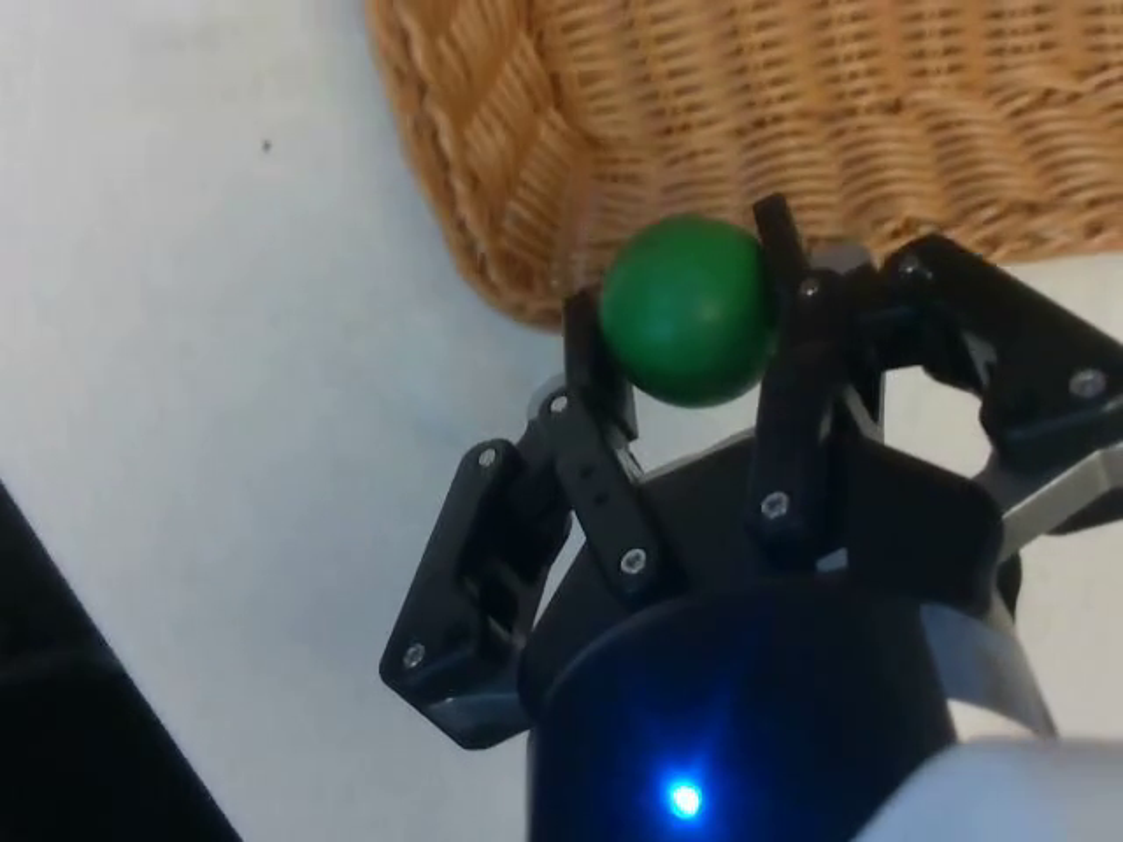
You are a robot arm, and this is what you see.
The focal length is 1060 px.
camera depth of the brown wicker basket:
318 mm
